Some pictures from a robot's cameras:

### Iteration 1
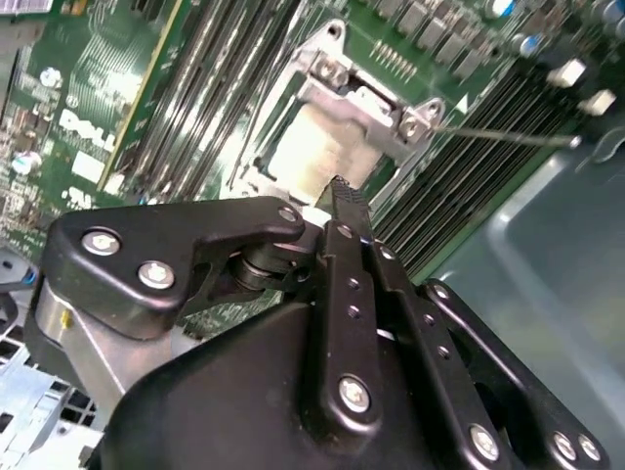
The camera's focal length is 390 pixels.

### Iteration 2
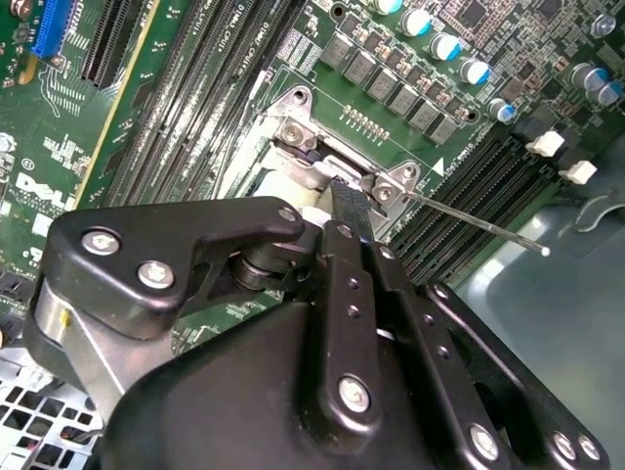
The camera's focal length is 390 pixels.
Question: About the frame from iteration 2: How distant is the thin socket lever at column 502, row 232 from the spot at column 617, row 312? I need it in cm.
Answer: 5.7


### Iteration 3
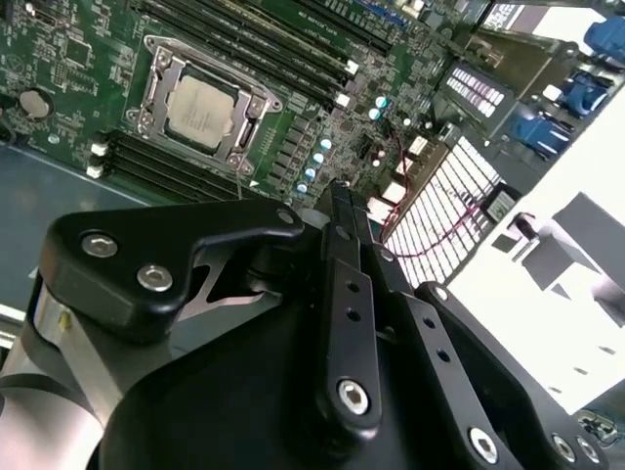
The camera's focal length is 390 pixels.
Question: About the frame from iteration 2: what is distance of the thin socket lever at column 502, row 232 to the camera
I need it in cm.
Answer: 11.7

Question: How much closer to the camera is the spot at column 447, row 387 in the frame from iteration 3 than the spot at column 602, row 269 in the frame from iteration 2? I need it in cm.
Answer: 7.3


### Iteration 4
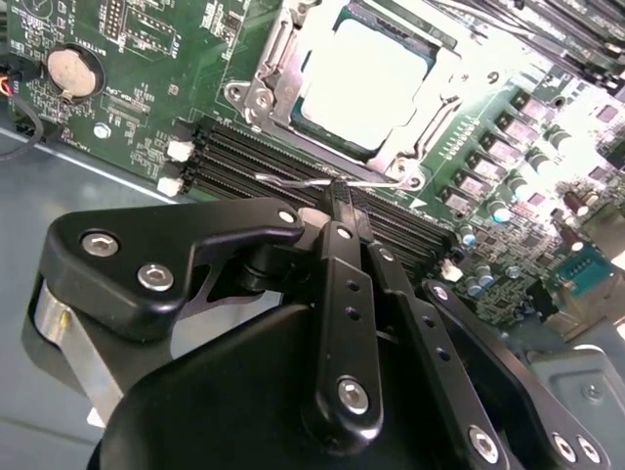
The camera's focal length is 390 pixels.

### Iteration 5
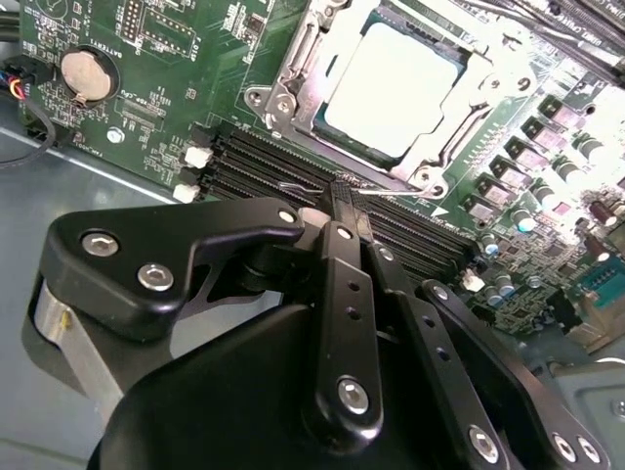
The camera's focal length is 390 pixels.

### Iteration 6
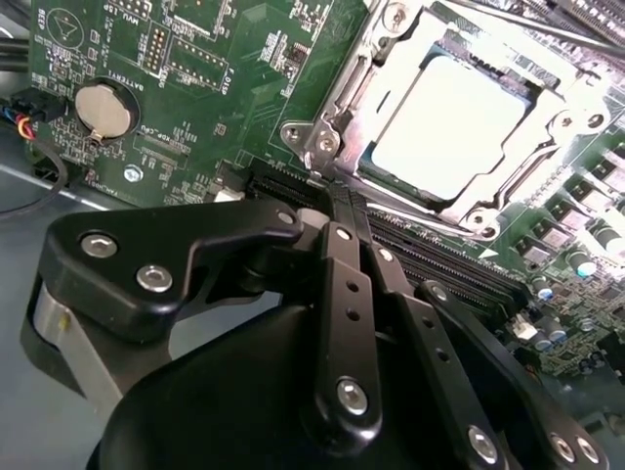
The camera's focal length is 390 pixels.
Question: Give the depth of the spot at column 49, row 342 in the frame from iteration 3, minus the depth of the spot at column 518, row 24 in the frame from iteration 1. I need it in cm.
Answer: -7.8

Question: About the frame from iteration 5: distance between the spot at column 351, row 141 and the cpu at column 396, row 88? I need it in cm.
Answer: 2.9

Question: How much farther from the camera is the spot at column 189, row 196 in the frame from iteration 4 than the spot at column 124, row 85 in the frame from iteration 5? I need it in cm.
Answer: 3.5

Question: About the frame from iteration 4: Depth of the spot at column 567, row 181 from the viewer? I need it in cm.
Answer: 18.4

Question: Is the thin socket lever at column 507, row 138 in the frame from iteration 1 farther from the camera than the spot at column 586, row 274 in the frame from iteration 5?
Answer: Nope

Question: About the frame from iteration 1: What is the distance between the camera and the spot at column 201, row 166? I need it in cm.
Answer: 18.6

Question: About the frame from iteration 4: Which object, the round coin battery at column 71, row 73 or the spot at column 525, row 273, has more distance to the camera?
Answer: spot at column 525, row 273

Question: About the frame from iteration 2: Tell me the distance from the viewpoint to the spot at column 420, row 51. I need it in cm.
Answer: 14.1

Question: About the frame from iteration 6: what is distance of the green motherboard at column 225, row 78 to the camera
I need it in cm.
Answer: 13.7

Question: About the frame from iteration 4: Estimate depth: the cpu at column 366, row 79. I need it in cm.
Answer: 15.6

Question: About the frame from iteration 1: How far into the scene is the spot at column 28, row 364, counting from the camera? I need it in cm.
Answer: 23.7

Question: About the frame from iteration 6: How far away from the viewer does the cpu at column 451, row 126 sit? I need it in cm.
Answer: 13.4

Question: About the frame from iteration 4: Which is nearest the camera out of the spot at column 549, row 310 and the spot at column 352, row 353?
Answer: spot at column 352, row 353

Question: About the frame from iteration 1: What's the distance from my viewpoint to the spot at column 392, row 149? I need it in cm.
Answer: 18.1

